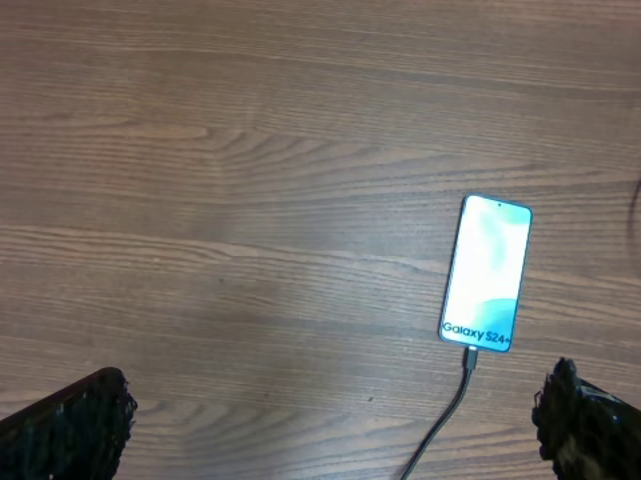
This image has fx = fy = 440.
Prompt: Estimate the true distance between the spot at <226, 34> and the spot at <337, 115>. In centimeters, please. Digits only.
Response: 16

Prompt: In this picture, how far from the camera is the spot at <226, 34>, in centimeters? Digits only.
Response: 49

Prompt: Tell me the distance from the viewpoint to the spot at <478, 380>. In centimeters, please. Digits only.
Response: 44

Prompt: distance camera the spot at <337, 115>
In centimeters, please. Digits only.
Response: 48

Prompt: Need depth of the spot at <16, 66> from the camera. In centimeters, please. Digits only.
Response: 48

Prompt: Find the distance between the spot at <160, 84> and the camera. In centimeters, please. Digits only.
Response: 48

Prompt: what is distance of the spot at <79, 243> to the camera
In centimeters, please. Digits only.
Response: 45

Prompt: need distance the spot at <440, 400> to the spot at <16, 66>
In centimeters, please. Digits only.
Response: 57

